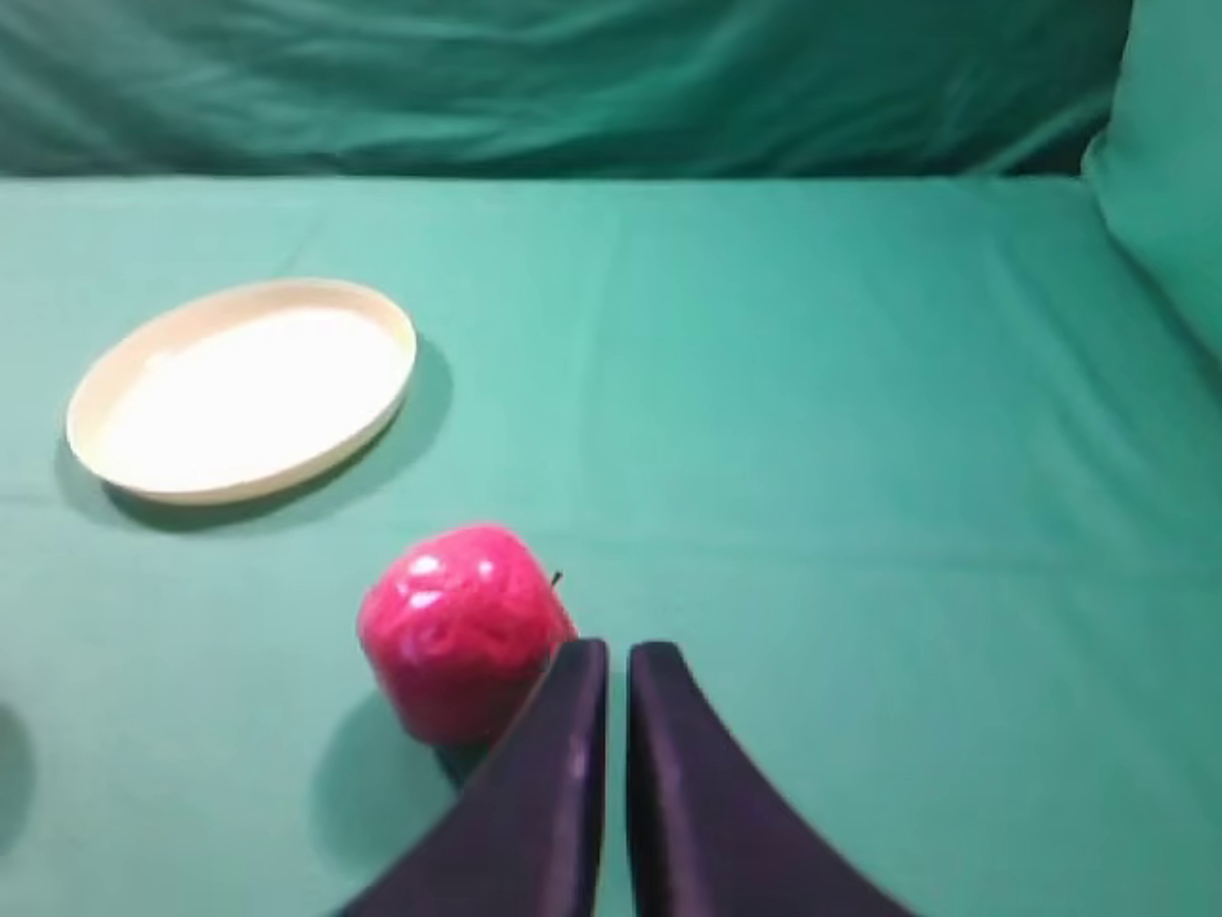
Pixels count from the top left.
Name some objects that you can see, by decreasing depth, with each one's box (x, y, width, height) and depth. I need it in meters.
- white oval plate: [67, 279, 349, 225], 0.538 m
- red apple: [359, 525, 218, 220], 0.312 m

